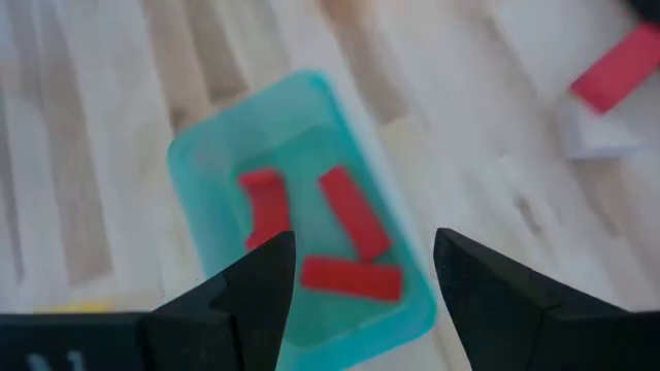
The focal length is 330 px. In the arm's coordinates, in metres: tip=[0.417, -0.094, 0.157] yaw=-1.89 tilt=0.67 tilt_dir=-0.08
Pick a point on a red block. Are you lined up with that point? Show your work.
Red block: pixel (363, 279)
Where the gripper would land, going straight down: (386, 266)
Gap right in the picture ≈ -0.016 m
Gap up in the picture ≈ -0.011 m
Picture right, in the arm's axes = (cos(yaw), sin(yaw)) = (cos(-1.89), sin(-1.89)) = (-0.314, -0.949)
Picture up, in the arm's axes = (-sin(yaw), cos(yaw)) = (0.949, -0.314)
Move = gap right × picture right + gap up × picture up = -0.016 × (-0.314, -0.949) + (-0.011) × (0.949, -0.314) = (-0.005, 0.019) m
Goal = tip + move = (0.417, -0.094) + (-0.005, 0.019) = (0.412, -0.075) m
Length of the move = √((-0.005)² + 0.019²) = 0.01965 m
Lined up (within 0.02 m)? 0.01965 < 0.02, so yes
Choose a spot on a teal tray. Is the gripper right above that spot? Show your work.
Teal tray: pixel (283, 132)
Where the gripper would land, going straight down: (386, 266)
Gap right in the picture ≈ -0.083 m
Gap up in the picture ≈ 0.112 m
Picture right, in the arm's axes = (cos(yaw), sin(yaw)) = (cos(-1.89), sin(-1.89)) = (-0.314, -0.949)
Picture up, in the arm's axes = (-sin(yaw), cos(yaw)) = (0.949, -0.314)
Move = gap right × picture right + gap up × picture up = -0.083 × (-0.314, -0.949) + 0.112 × (0.949, -0.314) = (0.132, 0.044) m
Goal = tip + move = (0.417, -0.094) + (0.132, 0.044) = (0.549, -0.050) m
Length of the move = √(0.132² + 0.044²) = 0.139 m
Lined up (within 0.02 m)? 0.139 ≥ 0.02, so no
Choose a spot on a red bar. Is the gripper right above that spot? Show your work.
Red bar: pixel (624, 67)
Where the gripper would land, going straight down: (386, 266)
Gap right in the picture ≈ 0.168 m
Gap up in the picture ≈ 0.129 m
Picture right, in the arm's axes = (cos(yaw), sin(yaw)) = (cos(-1.89), sin(-1.89)) = (-0.314, -0.949)
Picture up, in the arm's axes = (-sin(yaw), cos(yaw)) = (0.949, -0.314)
Move = gap right × picture right + gap up × picture up = 0.168 × (-0.314, -0.949) + 0.129 × (0.949, -0.314) = (0.070, -0.200) m
Goal = tip + move = (0.417, -0.094) + (0.070, -0.200) = (0.487, -0.294) m
Length of the move = √(0.070² + (-0.200)²) = 0.212 m
Lined up (within 0.02 m)? 0.212 ≥ 0.02, so no
